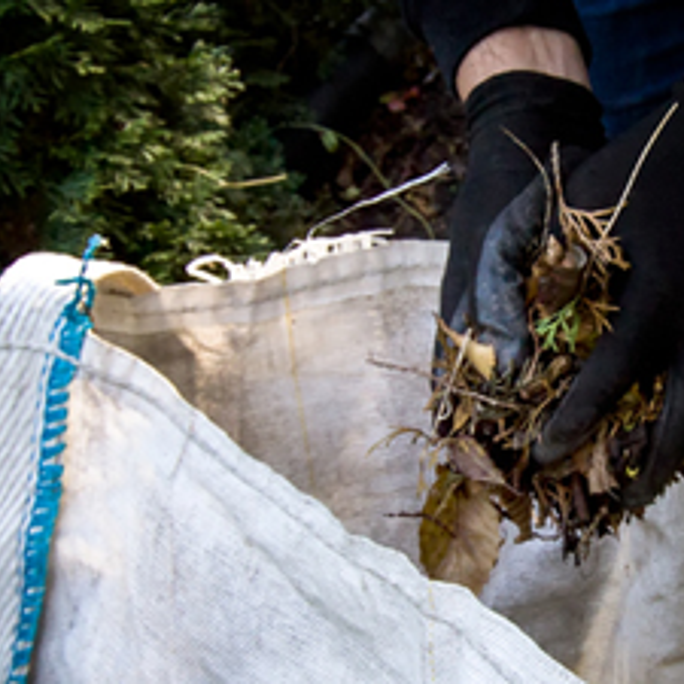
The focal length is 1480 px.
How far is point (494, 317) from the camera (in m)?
0.740
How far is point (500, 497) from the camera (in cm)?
80.2
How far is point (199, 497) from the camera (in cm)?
71.3
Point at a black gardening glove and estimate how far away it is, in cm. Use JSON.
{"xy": [664, 284], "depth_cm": 71.7}
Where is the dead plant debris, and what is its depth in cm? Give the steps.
Location: (524, 411)
Endpoints: (478, 591), (606, 208)
Size in pixels = sqrt((606 - 478)^2 + (591 - 208)^2) = 404 px
True size ≈ 20.7 cm
Distance = focal length * true size / size in pixels = 1480 * 20.7 / 404 = 75.8 cm
